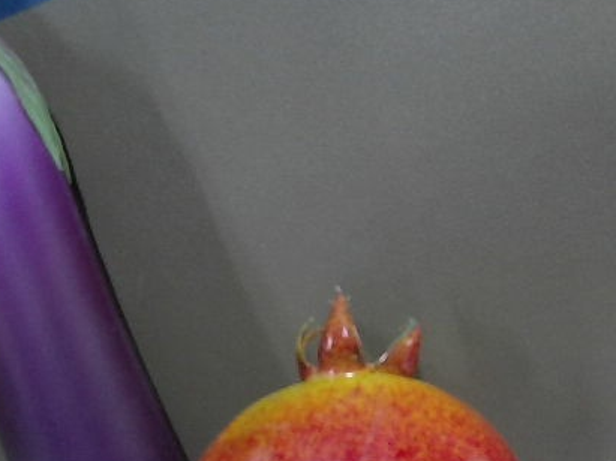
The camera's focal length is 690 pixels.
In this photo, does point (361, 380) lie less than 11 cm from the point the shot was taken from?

No.

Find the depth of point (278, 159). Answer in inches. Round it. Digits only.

8

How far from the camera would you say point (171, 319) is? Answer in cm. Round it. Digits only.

20

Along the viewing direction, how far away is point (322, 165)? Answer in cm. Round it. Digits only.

19

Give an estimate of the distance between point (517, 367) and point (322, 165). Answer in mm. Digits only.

76

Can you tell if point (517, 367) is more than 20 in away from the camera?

No.

